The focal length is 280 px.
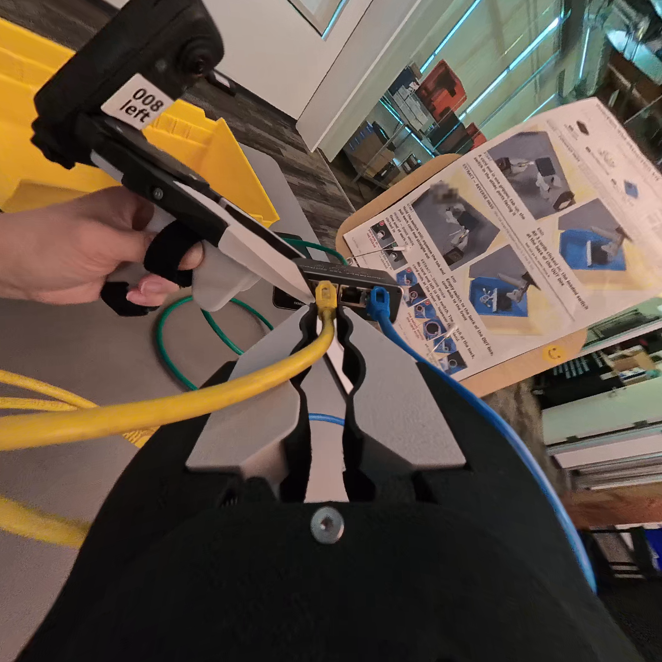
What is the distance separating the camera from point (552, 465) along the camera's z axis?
3303mm

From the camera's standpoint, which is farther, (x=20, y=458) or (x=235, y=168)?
(x=235, y=168)

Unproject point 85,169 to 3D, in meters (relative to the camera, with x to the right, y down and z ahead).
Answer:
(-0.328, -0.215, 0.372)

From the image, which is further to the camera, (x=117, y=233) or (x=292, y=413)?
(x=117, y=233)

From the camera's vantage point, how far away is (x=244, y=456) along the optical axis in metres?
0.066

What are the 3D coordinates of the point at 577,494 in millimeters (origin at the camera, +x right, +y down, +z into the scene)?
(2029, 1350, 2296)

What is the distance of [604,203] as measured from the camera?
360mm

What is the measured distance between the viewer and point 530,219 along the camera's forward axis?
1.223 ft

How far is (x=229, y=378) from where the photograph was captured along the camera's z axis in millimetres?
88

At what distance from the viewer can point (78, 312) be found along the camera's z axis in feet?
0.957

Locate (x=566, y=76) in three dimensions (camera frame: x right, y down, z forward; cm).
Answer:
(399.4, -431.4, 475.0)

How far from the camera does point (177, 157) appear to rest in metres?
0.476

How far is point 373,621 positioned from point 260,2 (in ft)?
11.027

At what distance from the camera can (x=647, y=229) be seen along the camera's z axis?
354 mm

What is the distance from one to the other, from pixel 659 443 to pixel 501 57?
5.087 metres

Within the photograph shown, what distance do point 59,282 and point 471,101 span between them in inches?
233.28

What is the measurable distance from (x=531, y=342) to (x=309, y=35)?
3.420 metres

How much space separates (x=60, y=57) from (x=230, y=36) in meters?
2.833

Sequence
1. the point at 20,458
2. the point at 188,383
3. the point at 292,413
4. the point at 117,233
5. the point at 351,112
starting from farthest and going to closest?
the point at 351,112
the point at 188,383
the point at 20,458
the point at 117,233
the point at 292,413

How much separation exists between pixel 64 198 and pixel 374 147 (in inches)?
146.79

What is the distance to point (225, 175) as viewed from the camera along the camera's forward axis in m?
0.483

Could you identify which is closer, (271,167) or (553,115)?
(553,115)

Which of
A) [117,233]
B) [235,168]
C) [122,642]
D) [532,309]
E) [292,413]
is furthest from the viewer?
[235,168]
